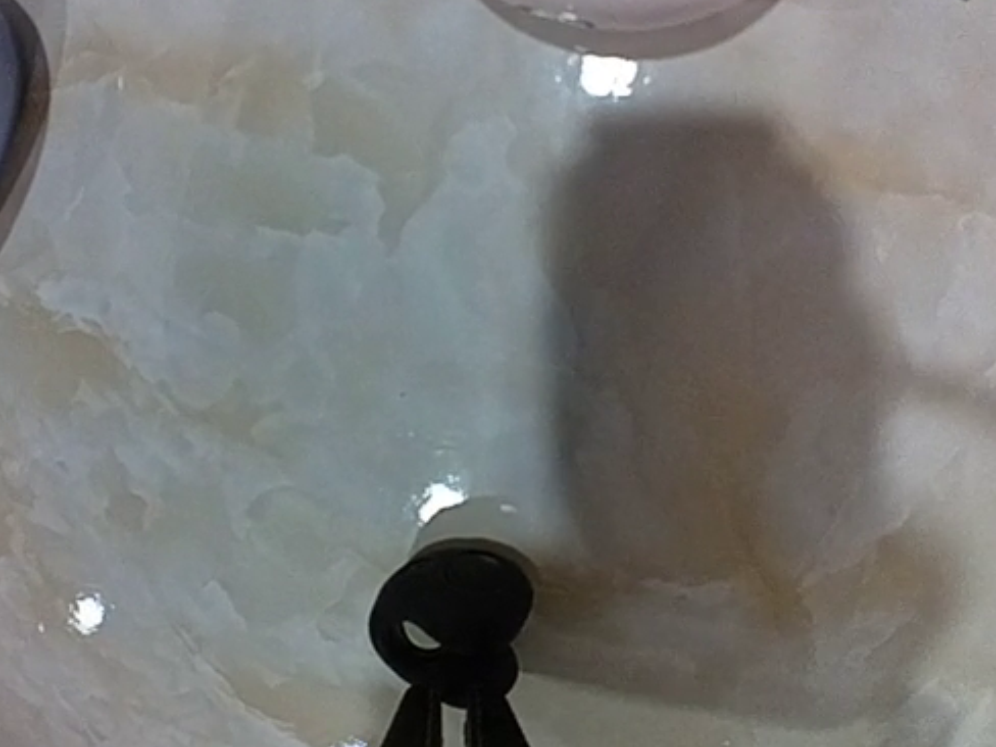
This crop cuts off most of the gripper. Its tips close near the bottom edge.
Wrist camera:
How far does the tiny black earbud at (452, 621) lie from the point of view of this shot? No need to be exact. About 10 cm
